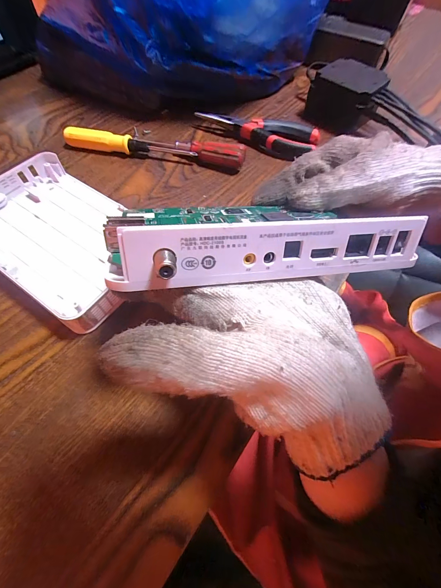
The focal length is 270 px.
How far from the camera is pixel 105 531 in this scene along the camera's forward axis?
15.3cm

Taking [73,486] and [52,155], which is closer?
[73,486]

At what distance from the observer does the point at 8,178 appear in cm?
26.6

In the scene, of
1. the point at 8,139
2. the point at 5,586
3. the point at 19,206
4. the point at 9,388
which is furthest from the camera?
the point at 8,139

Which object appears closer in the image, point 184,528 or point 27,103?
point 184,528

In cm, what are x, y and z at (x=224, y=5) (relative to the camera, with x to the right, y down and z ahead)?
(0.5, -29.9, 27.8)

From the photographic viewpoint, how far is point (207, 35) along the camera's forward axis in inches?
12.09

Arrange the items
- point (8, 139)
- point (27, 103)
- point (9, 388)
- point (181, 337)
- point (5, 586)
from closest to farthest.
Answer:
point (181, 337), point (5, 586), point (9, 388), point (8, 139), point (27, 103)

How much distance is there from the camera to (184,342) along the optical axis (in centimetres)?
10.0

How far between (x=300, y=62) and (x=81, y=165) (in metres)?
0.354

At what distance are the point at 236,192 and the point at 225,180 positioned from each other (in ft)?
0.074

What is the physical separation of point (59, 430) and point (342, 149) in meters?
0.297

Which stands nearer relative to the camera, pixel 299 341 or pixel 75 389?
pixel 299 341

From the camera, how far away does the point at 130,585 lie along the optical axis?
0.143 meters

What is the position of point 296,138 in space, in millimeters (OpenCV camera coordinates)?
(98, -200, 345)

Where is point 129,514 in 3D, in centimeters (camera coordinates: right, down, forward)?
(-5.3, 13.0, 15.8)

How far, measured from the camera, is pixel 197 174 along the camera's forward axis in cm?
31.3

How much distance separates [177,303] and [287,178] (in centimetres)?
15.7

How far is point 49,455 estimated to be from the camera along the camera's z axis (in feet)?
0.562

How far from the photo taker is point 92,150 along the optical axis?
0.324 m

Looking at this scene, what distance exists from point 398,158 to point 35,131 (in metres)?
0.408

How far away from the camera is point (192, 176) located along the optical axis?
31.1cm

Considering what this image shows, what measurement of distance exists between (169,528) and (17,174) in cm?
33.1
